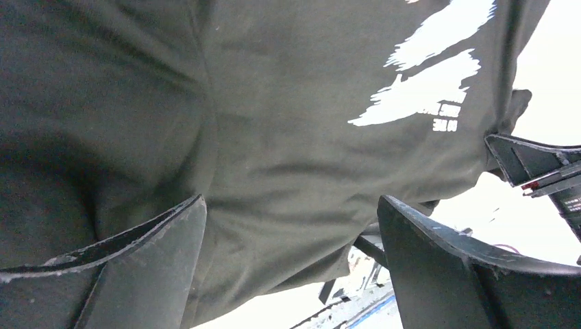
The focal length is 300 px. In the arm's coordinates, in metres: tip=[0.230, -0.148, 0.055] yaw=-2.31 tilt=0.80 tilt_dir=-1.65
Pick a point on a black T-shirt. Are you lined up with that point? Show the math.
Black T-shirt: pixel (351, 92)
Going straight down, the gripper lands at: (246, 173)
Offset right in the picture: about 0.088 m
Offset up in the picture: about 0.038 m
Picture right, in the arm's axes = (cos(yaw), sin(yaw)) = (cos(-2.31), sin(-2.31)) = (-0.674, -0.739)
Picture up, in the arm's axes = (-sin(yaw), cos(yaw)) = (0.739, -0.674)
Move = offset right * picture right + offset up * picture up = 0.088 * (-0.674, -0.739) + 0.038 * (0.739, -0.674) = (-0.031, -0.091) m
New position = tip + move = (0.230, -0.148) + (-0.031, -0.091) = (0.199, -0.239) m
Distance to move = sqrt((-0.031)^2 + (-0.091)^2) = 0.096 m
Lined up (within 0.02 m)? 0.096 >= 0.02, so no
